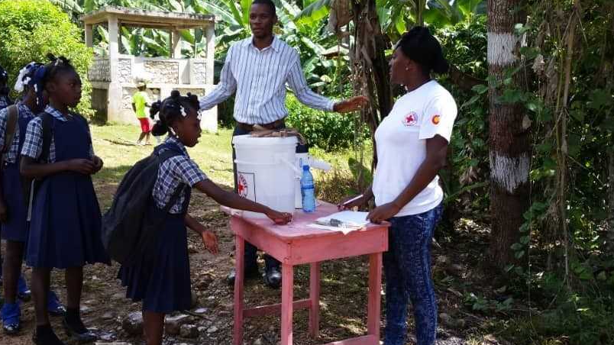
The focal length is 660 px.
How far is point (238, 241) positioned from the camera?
12.3 ft

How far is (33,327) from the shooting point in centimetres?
411

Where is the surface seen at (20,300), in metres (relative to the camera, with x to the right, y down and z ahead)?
(-2.02, 0.90, 4.57)

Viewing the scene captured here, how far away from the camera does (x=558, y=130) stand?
4192 millimetres

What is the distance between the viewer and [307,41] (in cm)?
1706

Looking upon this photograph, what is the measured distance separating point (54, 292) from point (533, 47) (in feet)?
12.1

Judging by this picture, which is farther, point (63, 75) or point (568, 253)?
point (568, 253)

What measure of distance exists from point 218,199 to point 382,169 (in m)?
0.82

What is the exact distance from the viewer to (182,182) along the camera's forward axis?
3.15 m

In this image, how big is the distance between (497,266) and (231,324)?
81.4 inches

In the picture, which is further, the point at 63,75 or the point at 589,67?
the point at 589,67

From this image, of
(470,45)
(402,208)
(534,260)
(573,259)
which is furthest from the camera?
(470,45)

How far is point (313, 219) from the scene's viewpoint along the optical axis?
3438 mm

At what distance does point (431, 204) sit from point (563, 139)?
4.21 ft

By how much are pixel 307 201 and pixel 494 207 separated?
191 cm

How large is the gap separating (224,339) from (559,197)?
88.8 inches

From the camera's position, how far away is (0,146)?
12.4 ft

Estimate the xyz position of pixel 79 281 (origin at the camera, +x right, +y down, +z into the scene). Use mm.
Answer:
(-1349, 646, 3856)

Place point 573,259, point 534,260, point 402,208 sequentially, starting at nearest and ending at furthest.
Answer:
point 402,208, point 573,259, point 534,260

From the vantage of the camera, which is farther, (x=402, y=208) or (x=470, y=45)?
(x=470, y=45)

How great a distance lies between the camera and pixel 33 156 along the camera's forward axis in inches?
139

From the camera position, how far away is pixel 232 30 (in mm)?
18714

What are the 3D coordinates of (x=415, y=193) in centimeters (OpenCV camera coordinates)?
(50, 10, 310)
